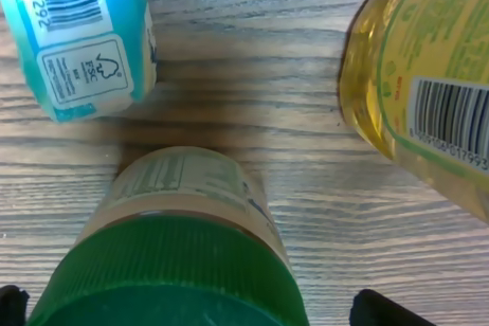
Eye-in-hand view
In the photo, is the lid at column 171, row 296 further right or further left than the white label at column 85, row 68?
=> Right
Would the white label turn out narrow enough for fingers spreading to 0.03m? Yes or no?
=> Yes
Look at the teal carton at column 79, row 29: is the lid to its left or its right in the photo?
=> Right
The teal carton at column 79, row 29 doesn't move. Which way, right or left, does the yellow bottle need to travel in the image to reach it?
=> Left
